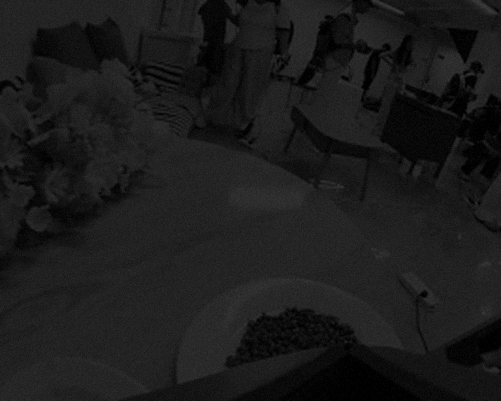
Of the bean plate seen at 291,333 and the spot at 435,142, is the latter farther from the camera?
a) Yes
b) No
a
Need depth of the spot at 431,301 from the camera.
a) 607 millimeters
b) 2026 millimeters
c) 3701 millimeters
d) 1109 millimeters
d
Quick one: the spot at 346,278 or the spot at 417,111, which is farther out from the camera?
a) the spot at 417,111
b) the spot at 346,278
a
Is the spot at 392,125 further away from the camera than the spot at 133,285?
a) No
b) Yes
b
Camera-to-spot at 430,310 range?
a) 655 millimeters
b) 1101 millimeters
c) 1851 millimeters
b
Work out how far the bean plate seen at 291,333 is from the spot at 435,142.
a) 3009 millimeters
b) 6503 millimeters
a
